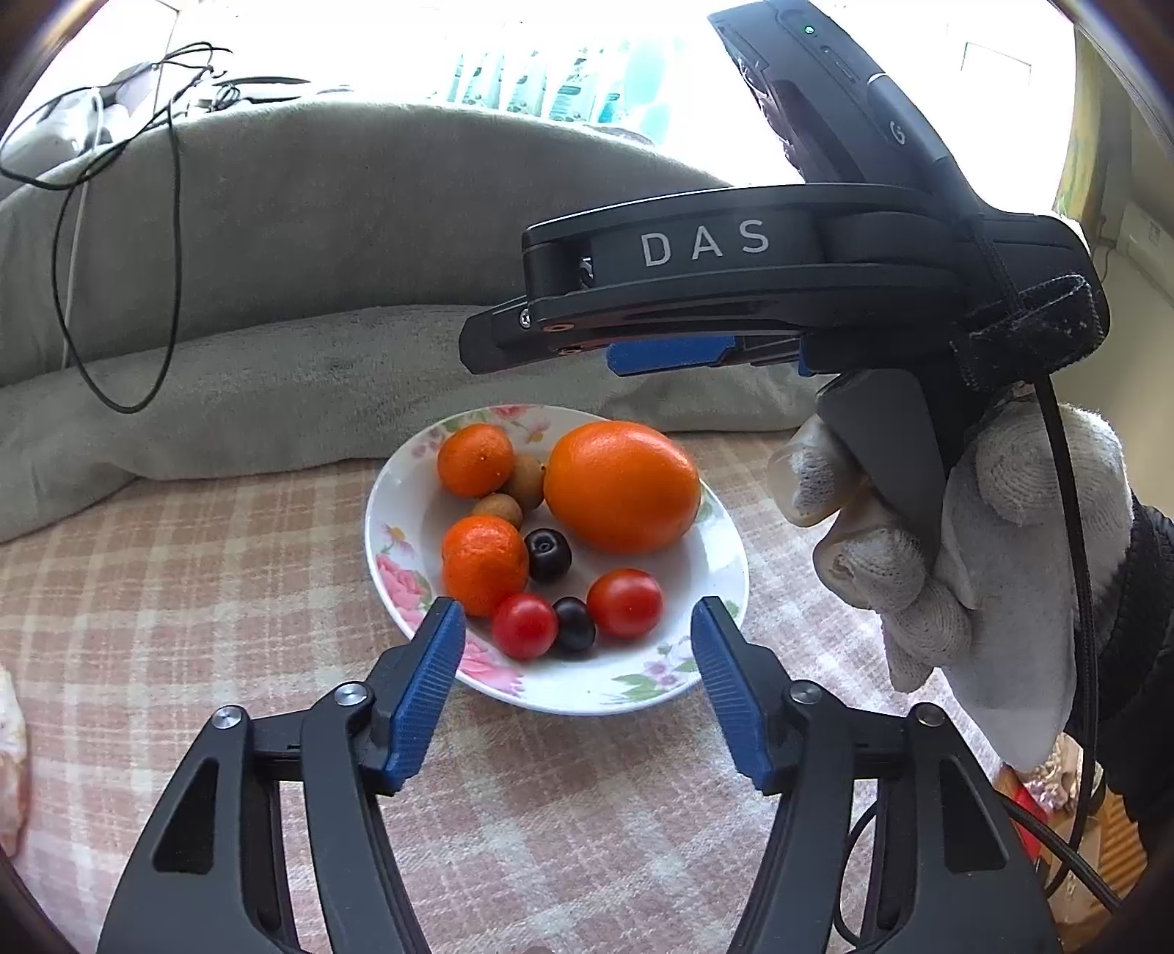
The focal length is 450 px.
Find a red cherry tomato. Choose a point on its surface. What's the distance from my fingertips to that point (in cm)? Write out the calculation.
Where the fingertips would meet: at (577, 605), depth: about 13.1 cm
Red cherry tomato: at (625, 601), depth: about 18.1 cm
Forward = object depth - fingertip depth = 18.1 - 13.1 = 5.0 cm
Right of the fingertips: about 2.0 cm
Down from the fingertips: about 1.2 cm
Distance = sqrt(forward^2 + right^2 + down^2) = sqrt(5.0^2 + 2.0^2 + 1.2^2) = 5.5 cm
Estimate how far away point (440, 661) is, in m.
0.093
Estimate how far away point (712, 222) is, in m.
0.064
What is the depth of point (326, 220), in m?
0.182
